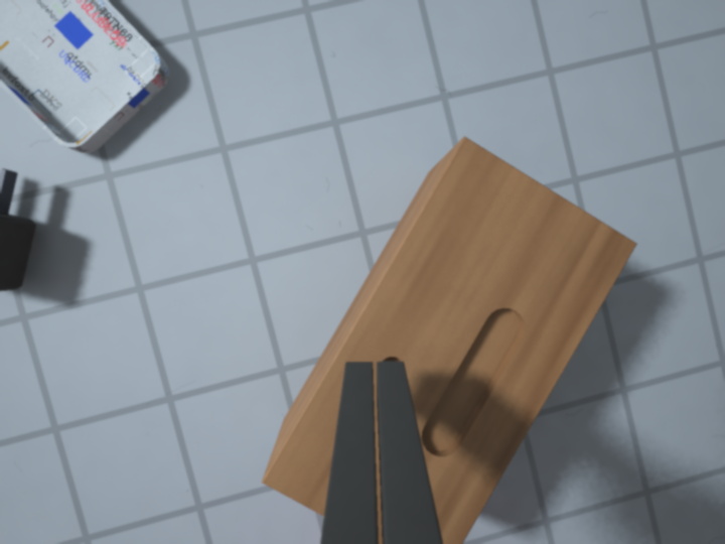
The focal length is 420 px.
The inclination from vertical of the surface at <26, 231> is 2 degrees.
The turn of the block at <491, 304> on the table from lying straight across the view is 60 degrees.
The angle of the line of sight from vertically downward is 3 degrees.
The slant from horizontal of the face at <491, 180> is 0 degrees.
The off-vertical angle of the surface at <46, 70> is 90 degrees.
